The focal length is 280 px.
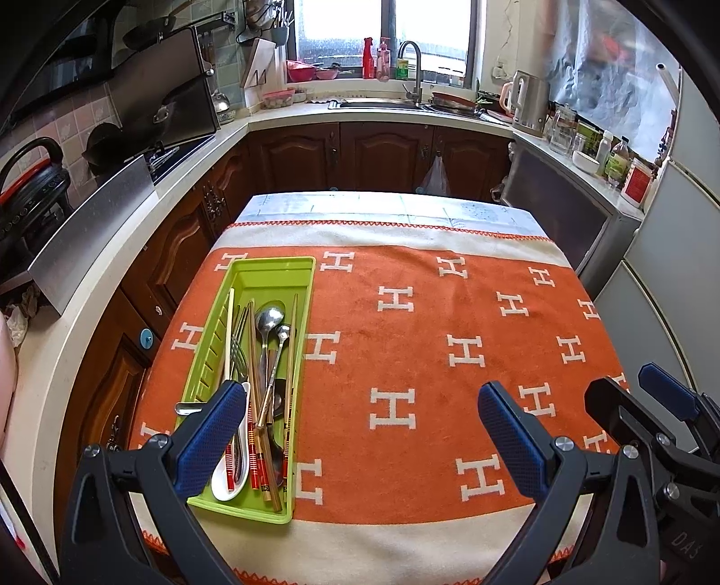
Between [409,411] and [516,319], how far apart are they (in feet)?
0.68

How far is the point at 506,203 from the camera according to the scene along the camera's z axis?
1023 millimetres

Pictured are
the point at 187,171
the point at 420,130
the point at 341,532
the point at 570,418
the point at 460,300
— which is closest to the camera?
the point at 341,532

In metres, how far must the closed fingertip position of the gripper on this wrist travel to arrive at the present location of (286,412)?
0.16

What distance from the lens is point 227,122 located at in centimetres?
87.1

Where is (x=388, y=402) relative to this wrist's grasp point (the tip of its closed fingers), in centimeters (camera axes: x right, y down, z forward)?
(3.1, 6.5, 14.3)

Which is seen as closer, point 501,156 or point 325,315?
point 325,315

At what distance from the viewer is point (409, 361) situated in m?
0.30

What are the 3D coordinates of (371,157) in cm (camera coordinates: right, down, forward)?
(5.0, -58.6, 98.8)

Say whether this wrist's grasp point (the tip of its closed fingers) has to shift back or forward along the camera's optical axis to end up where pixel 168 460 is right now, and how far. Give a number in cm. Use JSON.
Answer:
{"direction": "back", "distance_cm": 7.2}

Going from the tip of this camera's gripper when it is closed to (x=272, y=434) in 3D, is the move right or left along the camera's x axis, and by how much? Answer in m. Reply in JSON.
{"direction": "left", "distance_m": 0.082}

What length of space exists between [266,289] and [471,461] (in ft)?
1.09

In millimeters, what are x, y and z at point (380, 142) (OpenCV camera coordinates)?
(87, -632, 940)

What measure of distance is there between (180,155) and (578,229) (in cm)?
123.4

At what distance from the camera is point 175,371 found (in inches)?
11.20

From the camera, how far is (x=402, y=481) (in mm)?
219

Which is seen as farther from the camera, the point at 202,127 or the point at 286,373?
the point at 202,127

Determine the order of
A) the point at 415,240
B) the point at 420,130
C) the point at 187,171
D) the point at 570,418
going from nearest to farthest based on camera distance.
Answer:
the point at 570,418
the point at 415,240
the point at 187,171
the point at 420,130

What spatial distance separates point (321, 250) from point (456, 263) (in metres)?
0.21

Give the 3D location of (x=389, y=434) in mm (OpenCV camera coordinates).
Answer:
(30, 126, 251)

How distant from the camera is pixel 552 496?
0.04 m

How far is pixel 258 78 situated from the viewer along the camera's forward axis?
0.88 m

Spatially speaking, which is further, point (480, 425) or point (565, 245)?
point (565, 245)

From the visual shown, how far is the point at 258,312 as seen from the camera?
0.33 meters

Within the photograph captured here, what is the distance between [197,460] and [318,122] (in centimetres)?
108.1

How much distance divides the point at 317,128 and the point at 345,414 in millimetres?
995

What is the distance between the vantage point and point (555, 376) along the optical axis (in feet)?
0.93
